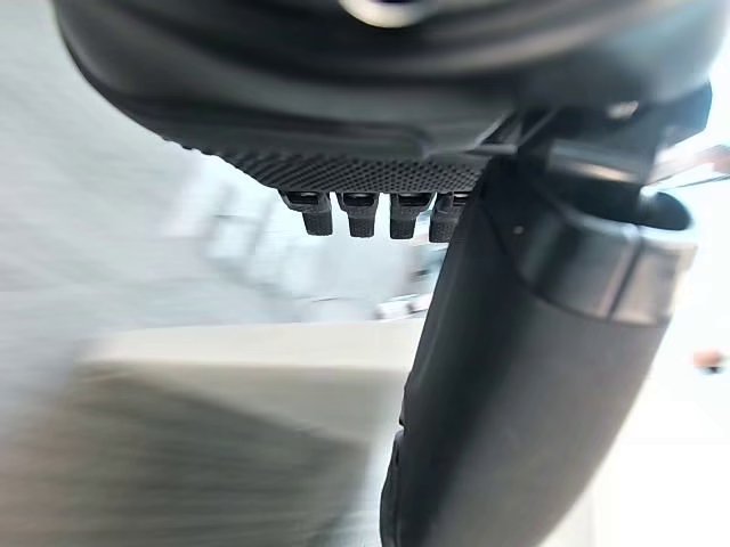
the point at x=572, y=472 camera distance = 51 mm
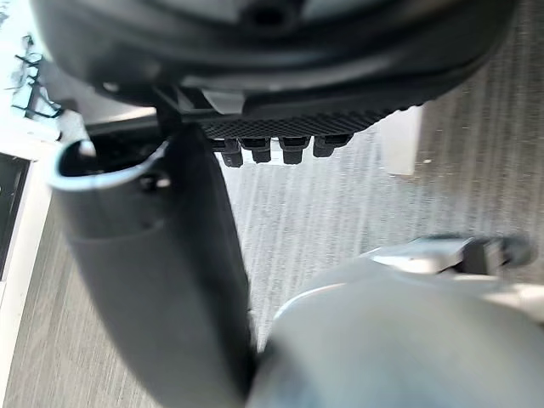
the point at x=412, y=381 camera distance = 83 mm
